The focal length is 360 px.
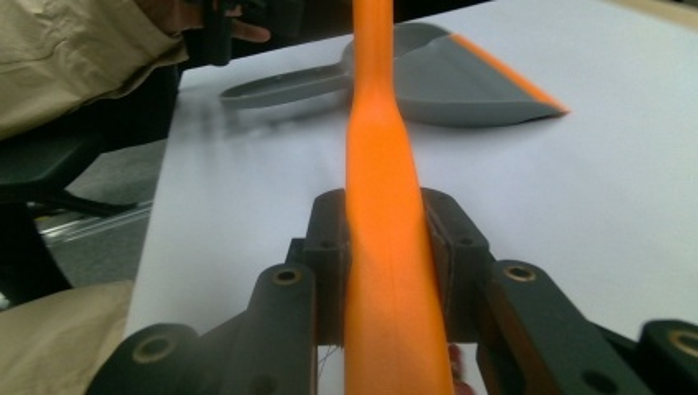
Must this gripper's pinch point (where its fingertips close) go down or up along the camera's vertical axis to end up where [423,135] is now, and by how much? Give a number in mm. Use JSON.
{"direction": "up", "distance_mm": 56}

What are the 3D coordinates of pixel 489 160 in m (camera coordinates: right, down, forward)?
(0.096, -0.025, 0.241)

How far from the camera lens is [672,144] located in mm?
229

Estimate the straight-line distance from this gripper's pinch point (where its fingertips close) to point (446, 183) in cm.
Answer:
13.2

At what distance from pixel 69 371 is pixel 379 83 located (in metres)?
0.301

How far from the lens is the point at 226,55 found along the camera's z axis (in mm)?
315

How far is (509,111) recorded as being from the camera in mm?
257

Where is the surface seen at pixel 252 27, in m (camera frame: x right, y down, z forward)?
(-0.080, -0.144, 0.300)

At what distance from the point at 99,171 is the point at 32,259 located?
1350 mm

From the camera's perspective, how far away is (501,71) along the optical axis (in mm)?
318

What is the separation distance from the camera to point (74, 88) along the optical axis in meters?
0.281

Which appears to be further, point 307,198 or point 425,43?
point 425,43

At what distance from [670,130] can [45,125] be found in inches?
18.80

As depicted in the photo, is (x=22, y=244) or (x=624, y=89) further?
(x=22, y=244)

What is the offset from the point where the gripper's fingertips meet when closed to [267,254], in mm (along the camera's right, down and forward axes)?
(-56, 25, 97)

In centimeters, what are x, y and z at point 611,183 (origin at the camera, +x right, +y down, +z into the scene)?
(15.7, -0.9, 21.1)

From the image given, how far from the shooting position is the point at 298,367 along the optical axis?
0.161 feet

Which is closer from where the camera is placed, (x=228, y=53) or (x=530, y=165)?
(x=530, y=165)

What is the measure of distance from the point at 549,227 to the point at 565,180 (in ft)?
0.144

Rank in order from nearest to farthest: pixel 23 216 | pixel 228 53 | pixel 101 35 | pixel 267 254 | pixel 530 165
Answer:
1. pixel 267 254
2. pixel 530 165
3. pixel 101 35
4. pixel 228 53
5. pixel 23 216

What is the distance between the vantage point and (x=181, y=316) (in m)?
0.186

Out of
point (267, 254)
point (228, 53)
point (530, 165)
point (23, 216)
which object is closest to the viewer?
point (267, 254)

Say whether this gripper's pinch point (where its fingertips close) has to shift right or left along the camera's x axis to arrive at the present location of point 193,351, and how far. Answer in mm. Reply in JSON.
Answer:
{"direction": "left", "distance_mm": 34}

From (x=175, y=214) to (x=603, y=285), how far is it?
0.254 metres

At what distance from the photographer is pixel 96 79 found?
0.934ft

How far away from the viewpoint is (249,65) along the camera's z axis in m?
0.422

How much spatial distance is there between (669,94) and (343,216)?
0.310 m
